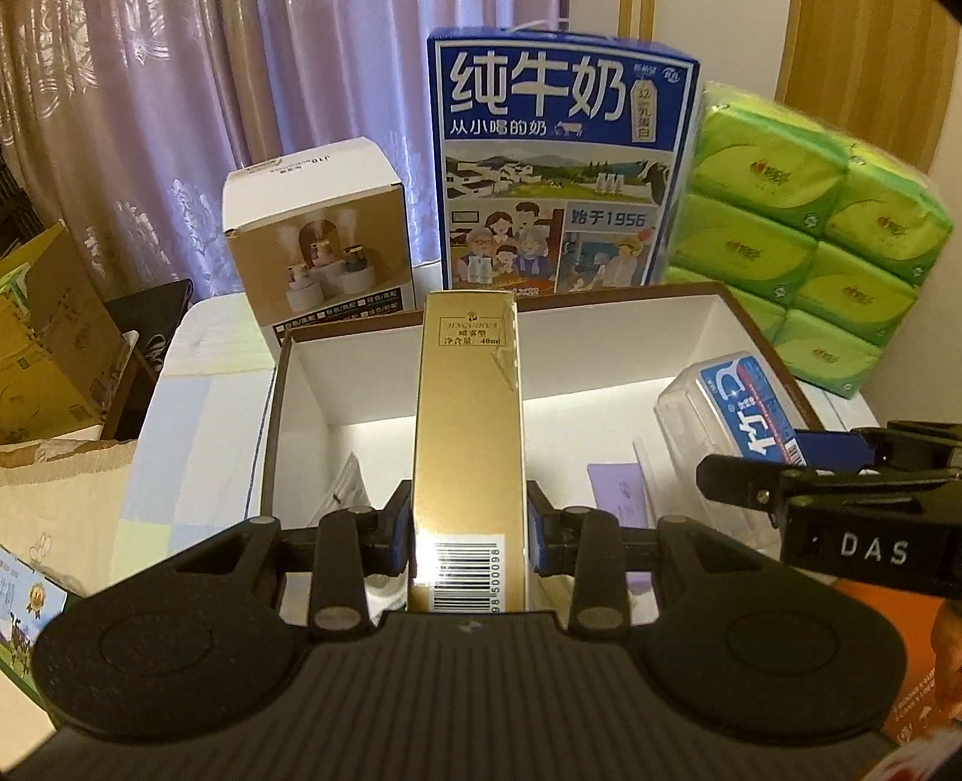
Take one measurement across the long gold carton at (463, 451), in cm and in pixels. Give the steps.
Physical span ≈ 3.3 cm
Opposite edges: (414, 450), (523, 453)
Span in pixels = √((523 - 414)² + (453 - 450)²) = 109 px
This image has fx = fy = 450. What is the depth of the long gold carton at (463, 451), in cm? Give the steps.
Distance = focal length × physical span / span in pixels = 450 × 3.3 / 109 = 13.6 cm
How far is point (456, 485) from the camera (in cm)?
12.9
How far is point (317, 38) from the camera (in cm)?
84.2
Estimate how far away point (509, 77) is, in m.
0.292
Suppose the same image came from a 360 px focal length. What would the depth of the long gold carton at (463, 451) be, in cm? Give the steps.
Distance = focal length × physical span / span in pixels = 360 × 3.3 / 109 = 10.9 cm
